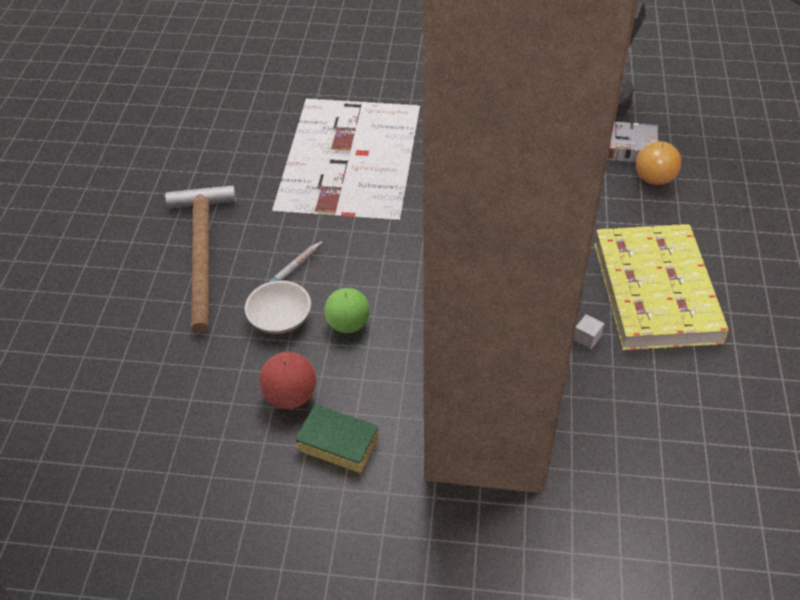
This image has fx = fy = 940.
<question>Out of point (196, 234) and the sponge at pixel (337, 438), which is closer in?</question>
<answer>The sponge at pixel (337, 438)</answer>
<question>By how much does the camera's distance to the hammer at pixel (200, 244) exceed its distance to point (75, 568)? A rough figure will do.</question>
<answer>32 centimetres</answer>
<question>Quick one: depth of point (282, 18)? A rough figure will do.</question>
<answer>192 centimetres</answer>
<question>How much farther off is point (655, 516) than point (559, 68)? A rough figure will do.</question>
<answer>45 centimetres</answer>
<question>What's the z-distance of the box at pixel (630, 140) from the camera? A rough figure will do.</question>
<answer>160 centimetres</answer>
